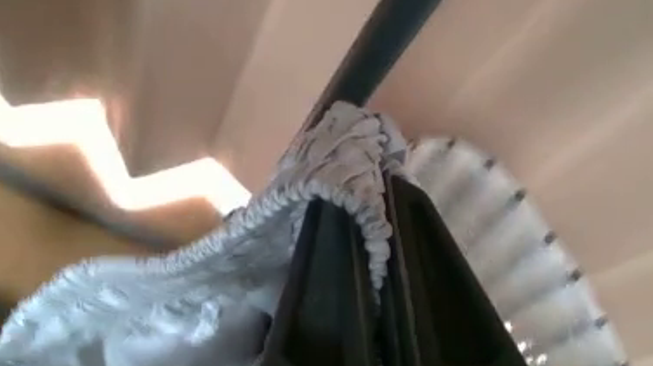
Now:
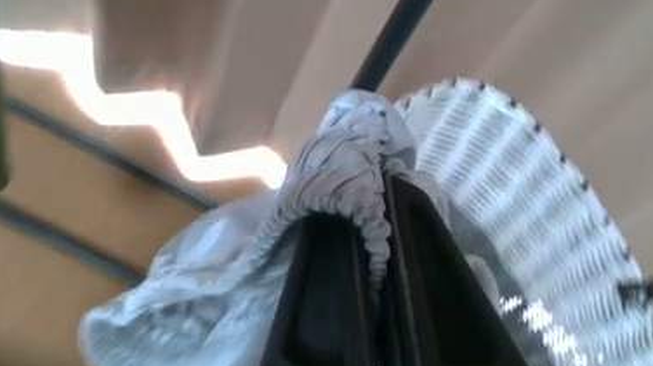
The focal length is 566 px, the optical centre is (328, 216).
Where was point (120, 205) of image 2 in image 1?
[37, 246]
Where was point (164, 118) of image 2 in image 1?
[85, 134]
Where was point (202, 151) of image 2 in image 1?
[134, 171]
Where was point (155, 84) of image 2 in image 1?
[71, 93]
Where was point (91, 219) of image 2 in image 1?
[2, 267]
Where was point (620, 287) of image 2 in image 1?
out of view
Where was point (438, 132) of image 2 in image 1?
hidden
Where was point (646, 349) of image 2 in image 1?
out of view
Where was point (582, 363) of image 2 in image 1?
out of view
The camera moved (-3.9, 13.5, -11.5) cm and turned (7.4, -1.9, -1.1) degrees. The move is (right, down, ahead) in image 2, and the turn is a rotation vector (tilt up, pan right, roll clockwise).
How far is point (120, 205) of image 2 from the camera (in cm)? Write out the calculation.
Match in image 1: (37, 246)
Lens distortion: small
Without the rotation = (37, 246) rotated by (-7.4, 1.9, 1.1) degrees = (55, 314)
Shift in y = 314 − 205 = 109 px
Pixels from centre = 314 − 216 = 98 px
Depth = (focal length × move down − pixels from centre × move ahead) / shift = (566 × 13.5 − 98 × (-11.5)) / 109 = (7641 − (-1127)) / 109 = 8768 / 109 = 80.4 cm
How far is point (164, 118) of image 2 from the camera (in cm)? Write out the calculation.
Match in image 1: (85, 134)
Lens distortion: small
Without the rotation = (85, 134) rotated by (-7.4, 1.9, 1.1) degrees = (110, 204)
Shift in y = 204 − 118 = 86 px
Pixels from centre = 204 − 216 = -12 px
Depth = (focal length × move down − pixels from centre × move ahead) / shift = (566 × 13.5 − (-12) × (-11.5)) / 86 = (7641 − 138) / 86 = 7503 / 86 = 87.2 cm
